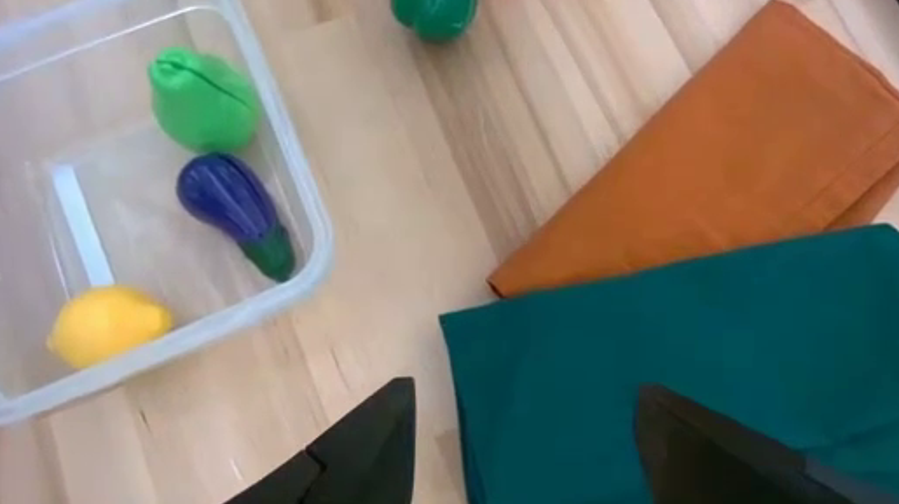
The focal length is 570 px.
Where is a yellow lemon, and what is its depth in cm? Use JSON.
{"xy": [112, 320], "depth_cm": 25.3}
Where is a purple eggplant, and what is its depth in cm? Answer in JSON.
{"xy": [220, 190], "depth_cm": 27.1}
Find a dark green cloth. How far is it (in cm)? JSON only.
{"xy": [791, 330], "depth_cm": 27.4}
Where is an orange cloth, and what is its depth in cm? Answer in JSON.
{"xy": [775, 154], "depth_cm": 30.0}
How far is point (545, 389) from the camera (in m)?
0.266
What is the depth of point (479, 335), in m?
0.274
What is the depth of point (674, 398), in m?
0.098
